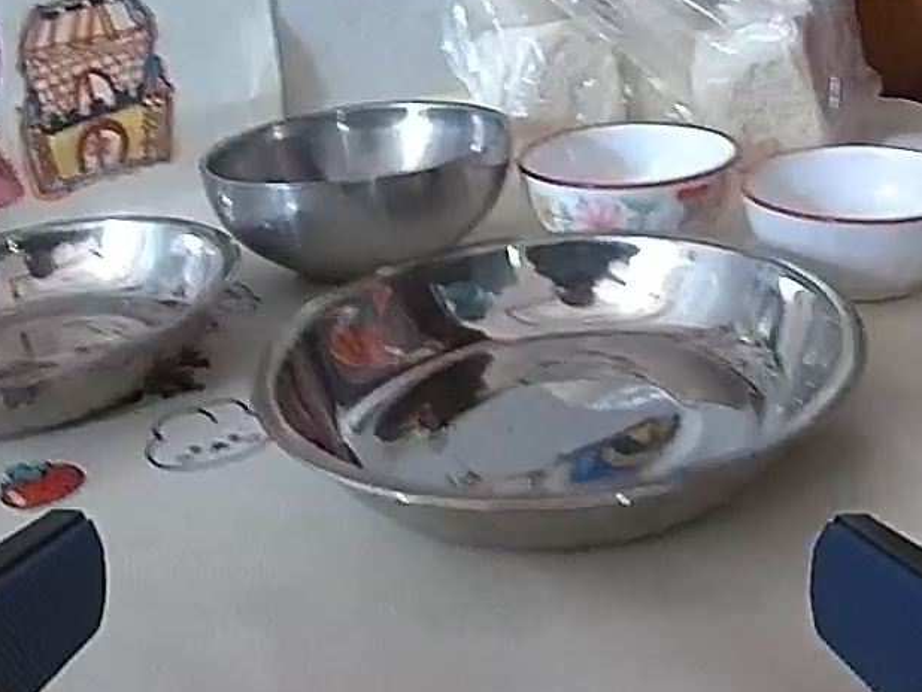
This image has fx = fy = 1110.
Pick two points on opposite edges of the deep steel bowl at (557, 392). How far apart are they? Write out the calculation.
True size ≈ 15.0 cm
Edge pixels: (255, 400), (850, 385)
Size in the image = √((850 - 255)² + (400 - 385)²) = 595 px
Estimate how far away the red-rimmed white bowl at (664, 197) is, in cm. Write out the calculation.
True size ≈ 8.0 cm
Edge pixels: (522, 178), (734, 178)
Size in the image = 734 - 522 = 212 px
Distance from the camera = focal length · true size / size in the image = 1110 · 8.0 / 212 = 41.9 cm
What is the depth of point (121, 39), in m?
0.55
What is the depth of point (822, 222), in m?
0.34
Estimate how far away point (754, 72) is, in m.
0.48
